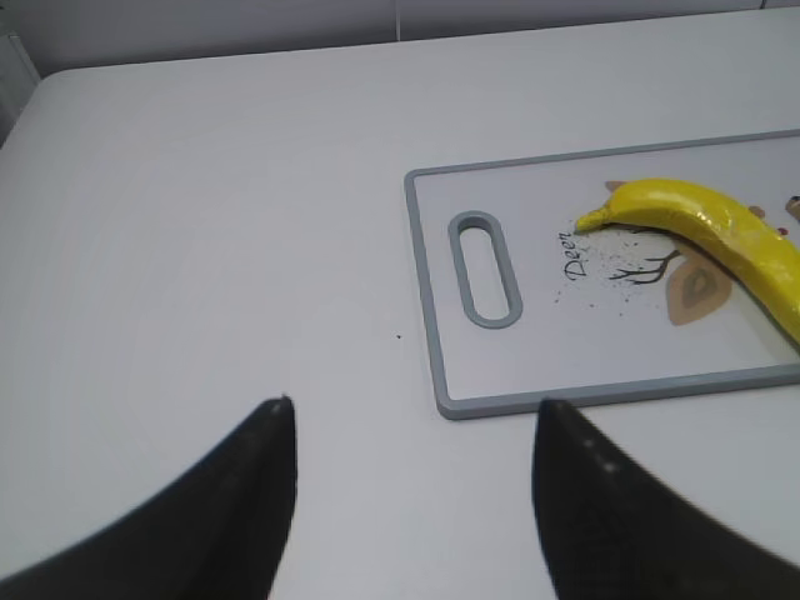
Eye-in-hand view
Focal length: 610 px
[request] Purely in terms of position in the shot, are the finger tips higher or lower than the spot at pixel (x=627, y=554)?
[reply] Higher
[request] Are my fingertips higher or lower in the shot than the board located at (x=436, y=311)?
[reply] Lower
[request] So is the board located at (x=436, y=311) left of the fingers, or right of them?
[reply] Right!
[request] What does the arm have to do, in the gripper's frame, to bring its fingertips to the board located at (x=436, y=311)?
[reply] 2.0 centimeters right, 9.5 centimeters down and 28.9 centimeters forward
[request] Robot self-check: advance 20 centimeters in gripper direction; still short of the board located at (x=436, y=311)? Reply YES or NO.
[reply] YES
